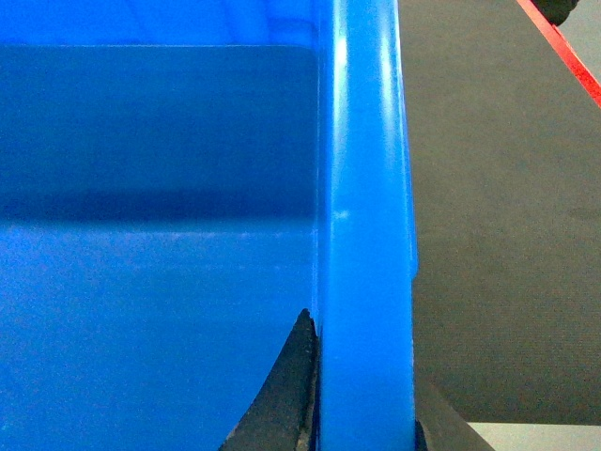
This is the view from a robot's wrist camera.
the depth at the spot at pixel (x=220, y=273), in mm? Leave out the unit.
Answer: 228
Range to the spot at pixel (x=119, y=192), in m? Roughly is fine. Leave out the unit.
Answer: 0.25
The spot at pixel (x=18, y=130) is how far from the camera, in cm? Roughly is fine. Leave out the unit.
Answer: 27
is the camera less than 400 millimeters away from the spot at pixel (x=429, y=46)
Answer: Nope.
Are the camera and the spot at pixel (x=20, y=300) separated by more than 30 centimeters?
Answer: Nope.
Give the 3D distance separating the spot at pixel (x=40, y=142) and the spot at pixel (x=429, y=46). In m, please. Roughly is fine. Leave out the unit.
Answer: 0.65
